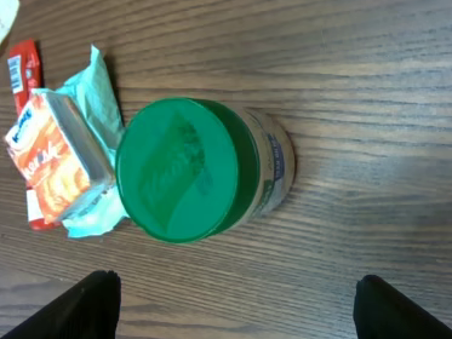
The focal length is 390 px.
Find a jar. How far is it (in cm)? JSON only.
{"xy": [206, 161], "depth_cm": 16.8}
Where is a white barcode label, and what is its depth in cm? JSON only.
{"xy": [15, 61], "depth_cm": 33.2}
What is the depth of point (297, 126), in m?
0.236
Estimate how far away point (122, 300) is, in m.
0.293
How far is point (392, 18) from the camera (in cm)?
21.3
